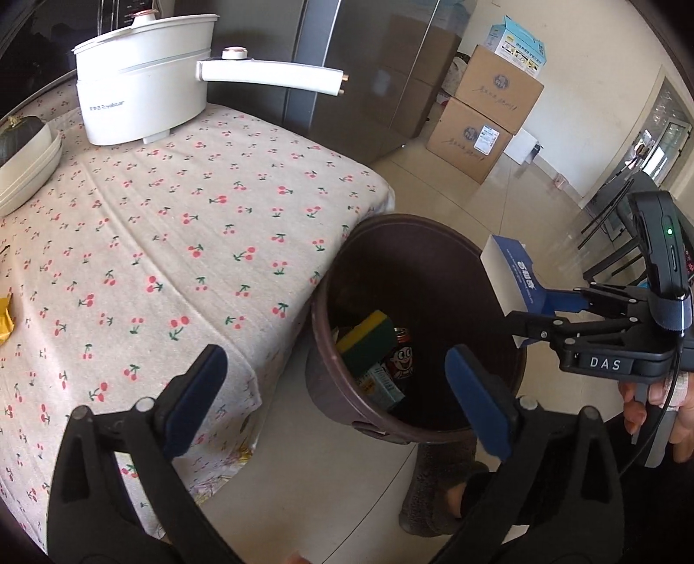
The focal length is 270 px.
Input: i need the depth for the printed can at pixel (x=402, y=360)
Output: roughly 44.4 cm
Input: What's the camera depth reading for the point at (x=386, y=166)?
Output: roughly 89.2 cm
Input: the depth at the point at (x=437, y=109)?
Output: roughly 158.3 cm
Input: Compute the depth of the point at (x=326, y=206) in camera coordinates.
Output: roughly 24.8 cm
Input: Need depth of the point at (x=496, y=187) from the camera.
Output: roughly 111.8 cm
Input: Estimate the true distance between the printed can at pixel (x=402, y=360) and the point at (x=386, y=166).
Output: roughly 70.3 cm
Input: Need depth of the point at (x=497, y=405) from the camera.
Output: roughly 6.5 cm
